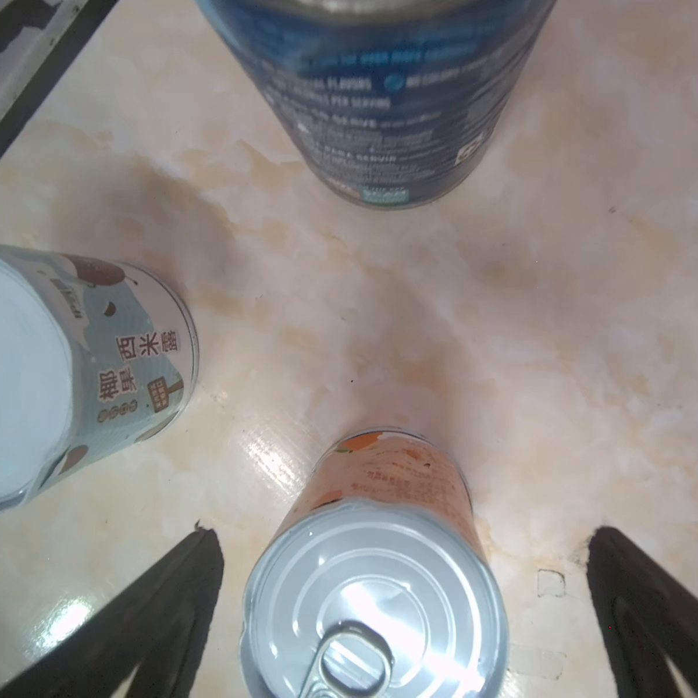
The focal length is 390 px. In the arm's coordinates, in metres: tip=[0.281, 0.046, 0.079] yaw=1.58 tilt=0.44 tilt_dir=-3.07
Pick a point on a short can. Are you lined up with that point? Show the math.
Short can: pixel (15, 359)
Spot straight below the gripper: (397, 532)
Error right in the picture ≈ -0.104 m
Error up in the picture ≈ 0.044 m
Picture right, in the arm's axes = (cos(yaw), sin(yaw)) = (cos(1.58), sin(1.58)) = (-0.009, 1.000)
Picture up, in the arm's axes = (-sin(yaw), cos(yaw)) = (-1.000, -0.009)
Move = error right × picture right + error up × picture up = -0.104 × (-0.009, 1.000) + 0.044 × (-1.000, -0.009) = (-0.043, -0.104) m
Goal = tip + move = (0.281, 0.046) + (-0.043, -0.104) = (0.238, -0.058) m
Length of the move = √((-0.043)² + (-0.104)²) = 0.113 m
Lined up (within 0.02 m)? 0.113 ≥ 0.02, so no
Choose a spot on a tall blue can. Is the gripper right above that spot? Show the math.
Tall blue can: pixel (384, 81)
Spot straight below the gripper: (397, 532)
Error right in the picture ≈ -0.001 m
Error up in the picture ≈ 0.093 m
Picture right, in the arm's axes = (cos(yaw), sin(yaw)) = (cos(1.58), sin(1.58)) = (-0.009, 1.000)
Picture up, in the arm's axes = (-sin(yaw), cos(yaw)) = (-1.000, -0.009)
Move = error right × picture right + error up × picture up = -0.001 × (-0.009, 1.000) + 0.093 × (-1.000, -0.009) = (-0.093, -0.002) m
Goal = tip + move = (0.281, 0.046) + (-0.093, -0.002) = (0.188, 0.044) m
Length of the move = √((-0.093)² + (-0.002)²) = 0.093 m
Lined up (within 0.02 m)? 0.093 ≥ 0.02, so no
